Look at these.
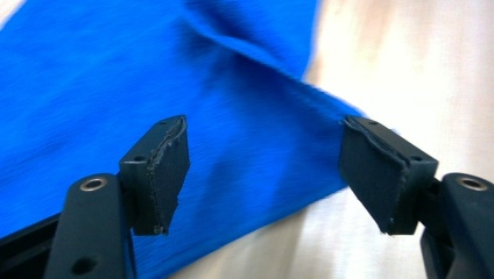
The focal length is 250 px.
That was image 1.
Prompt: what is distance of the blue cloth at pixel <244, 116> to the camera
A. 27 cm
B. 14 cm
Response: B

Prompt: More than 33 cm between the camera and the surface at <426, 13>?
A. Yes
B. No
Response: B

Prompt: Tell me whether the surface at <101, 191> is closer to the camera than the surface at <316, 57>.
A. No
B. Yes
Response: B

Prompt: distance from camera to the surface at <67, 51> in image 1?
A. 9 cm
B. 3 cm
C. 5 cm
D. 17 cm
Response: D

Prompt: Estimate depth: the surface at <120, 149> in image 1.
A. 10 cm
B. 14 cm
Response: B

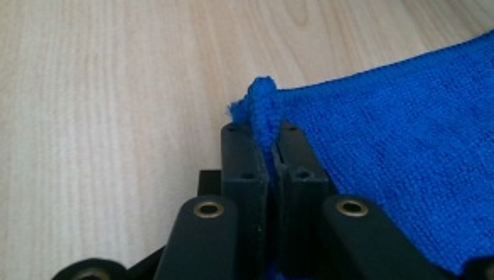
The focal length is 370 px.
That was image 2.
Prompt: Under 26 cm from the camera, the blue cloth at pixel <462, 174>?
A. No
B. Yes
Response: B

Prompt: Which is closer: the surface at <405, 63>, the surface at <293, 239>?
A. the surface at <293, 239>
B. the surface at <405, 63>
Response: A

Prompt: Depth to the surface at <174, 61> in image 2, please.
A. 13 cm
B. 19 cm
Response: A

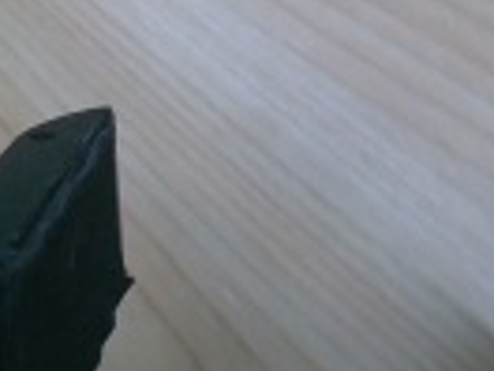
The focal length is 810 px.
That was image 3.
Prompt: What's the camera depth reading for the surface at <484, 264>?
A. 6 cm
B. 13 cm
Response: B

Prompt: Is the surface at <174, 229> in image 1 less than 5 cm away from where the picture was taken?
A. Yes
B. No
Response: B

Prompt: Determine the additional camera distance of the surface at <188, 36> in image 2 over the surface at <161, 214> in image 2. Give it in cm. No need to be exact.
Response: 3 cm.

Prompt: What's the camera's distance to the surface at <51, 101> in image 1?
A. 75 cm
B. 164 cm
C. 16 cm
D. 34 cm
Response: C

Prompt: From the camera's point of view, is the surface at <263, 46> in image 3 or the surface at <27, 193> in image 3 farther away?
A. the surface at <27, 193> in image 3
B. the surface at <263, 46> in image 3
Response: B

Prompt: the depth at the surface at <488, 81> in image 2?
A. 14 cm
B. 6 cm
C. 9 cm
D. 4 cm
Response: A

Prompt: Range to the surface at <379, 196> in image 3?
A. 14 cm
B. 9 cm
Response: A

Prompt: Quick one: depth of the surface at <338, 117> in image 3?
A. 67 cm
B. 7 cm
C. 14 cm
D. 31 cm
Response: C

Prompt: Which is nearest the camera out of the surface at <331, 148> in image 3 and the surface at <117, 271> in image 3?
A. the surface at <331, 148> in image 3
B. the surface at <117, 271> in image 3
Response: B

